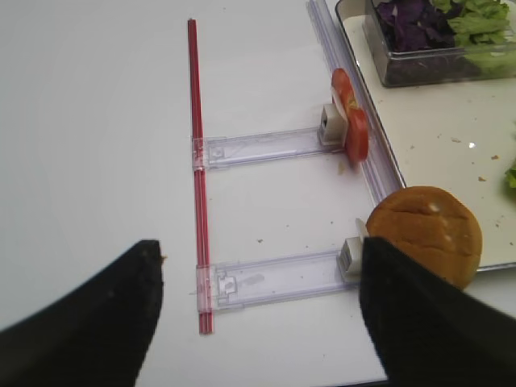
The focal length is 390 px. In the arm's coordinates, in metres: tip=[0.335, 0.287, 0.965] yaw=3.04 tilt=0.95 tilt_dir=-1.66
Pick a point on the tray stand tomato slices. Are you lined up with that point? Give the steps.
Tray stand tomato slices: pixel (353, 121)
Where the gripper would land, going straight down: (262, 366)
Gap right in the picture: about 0.082 m
Gap up in the picture: about 0.187 m
Picture right, in the arm's axes = (cos(yaw), sin(yaw)) = (cos(3.04), sin(3.04)) = (-0.995, 0.101)
Picture up, in the arm's axes = (-sin(yaw), cos(yaw)) = (-0.101, -0.995)
Move = gap right * picture right + gap up * picture up = 0.082 * (-0.995, 0.101) + 0.187 * (-0.101, -0.995) = (-0.100, -0.178) m
New position = tip + move = (0.335, 0.287) + (-0.100, -0.178) = (0.235, 0.109) m
Distance to move = sqrt((-0.100)^2 + (-0.178)^2) = 0.204 m
Lined up (within 0.02 m)? 0.204 >= 0.02, so no
